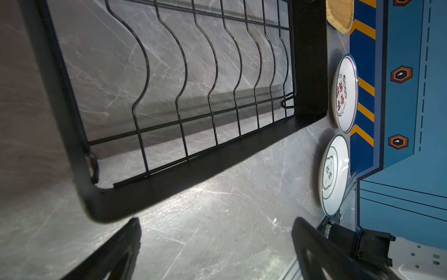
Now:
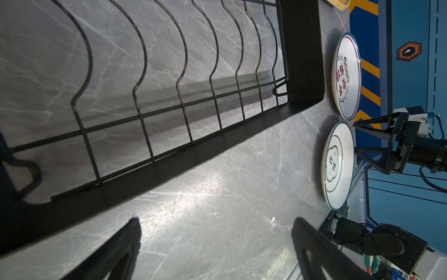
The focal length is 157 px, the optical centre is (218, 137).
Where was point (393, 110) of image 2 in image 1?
[385, 126]
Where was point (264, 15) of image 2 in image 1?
[279, 37]
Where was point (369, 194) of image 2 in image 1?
[360, 204]
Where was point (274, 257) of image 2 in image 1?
[273, 255]
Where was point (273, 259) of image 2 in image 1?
[273, 257]
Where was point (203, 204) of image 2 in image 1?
[218, 201]
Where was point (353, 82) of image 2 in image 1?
[351, 98]
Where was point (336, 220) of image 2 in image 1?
[330, 225]
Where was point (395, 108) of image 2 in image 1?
[386, 124]
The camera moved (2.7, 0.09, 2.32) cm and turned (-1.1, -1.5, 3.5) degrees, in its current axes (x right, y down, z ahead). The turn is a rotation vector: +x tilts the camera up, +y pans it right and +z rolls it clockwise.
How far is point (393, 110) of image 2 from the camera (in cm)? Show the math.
Same point in image 1: (385, 126)
Lens distortion: small
Corrected for the turn = (385, 126) rotated by (1.1, 1.5, -3.5) degrees = (393, 112)
Disparity in y = 112 − 110 = 2 px, too small to triangulate
Depth by eye ≈ 48.3 cm
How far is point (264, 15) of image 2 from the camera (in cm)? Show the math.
Same point in image 1: (279, 37)
Lens distortion: small, but non-square pixels can throw off triangulation
Depth by eye ≈ 22.8 cm
